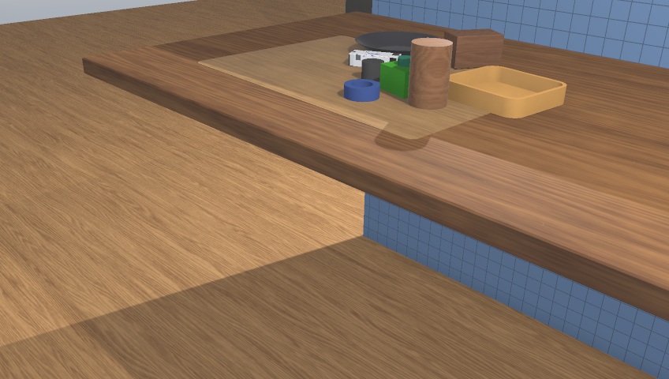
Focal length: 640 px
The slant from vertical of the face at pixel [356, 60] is 0 deg.
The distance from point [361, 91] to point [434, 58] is 11.4 cm.
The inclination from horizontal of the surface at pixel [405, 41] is 30 deg.
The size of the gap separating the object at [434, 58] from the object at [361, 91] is 4.2 cm.
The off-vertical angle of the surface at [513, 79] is 0 deg.
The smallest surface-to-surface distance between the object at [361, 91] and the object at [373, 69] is 5.3 cm.
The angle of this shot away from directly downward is 65 deg.
